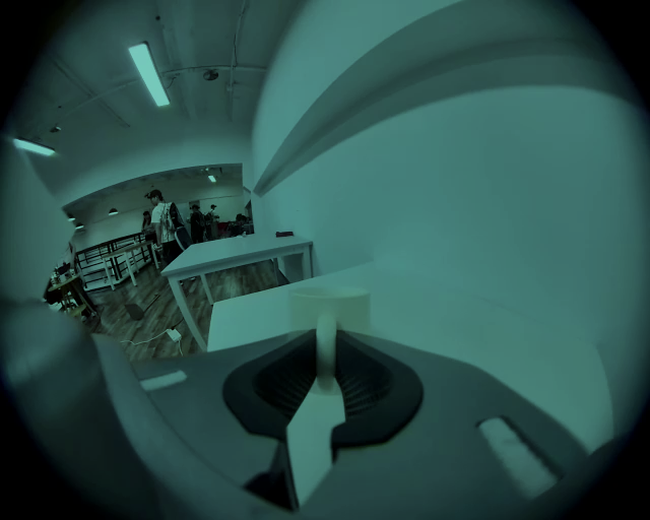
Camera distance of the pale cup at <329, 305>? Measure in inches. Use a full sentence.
In camera coordinates, the pale cup at <329, 305> has a depth of 4.3 inches.
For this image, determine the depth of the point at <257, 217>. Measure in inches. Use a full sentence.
Relative to the camera, the point at <257, 217> sits at a depth of 116.7 inches.
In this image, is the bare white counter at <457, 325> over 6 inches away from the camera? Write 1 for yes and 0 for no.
1
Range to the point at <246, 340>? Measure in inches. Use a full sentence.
The z-distance from the camera to the point at <246, 340> is 9.6 inches.
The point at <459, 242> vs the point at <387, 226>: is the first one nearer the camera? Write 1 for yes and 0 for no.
1
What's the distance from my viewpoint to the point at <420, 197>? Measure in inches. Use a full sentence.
The point at <420, 197> has a depth from the camera of 16.0 inches.
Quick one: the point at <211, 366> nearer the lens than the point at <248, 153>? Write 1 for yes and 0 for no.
1
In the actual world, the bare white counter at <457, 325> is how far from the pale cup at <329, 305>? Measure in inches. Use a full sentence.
The distance separating the bare white counter at <457, 325> and the pale cup at <329, 305> is roughly 12.3 inches.
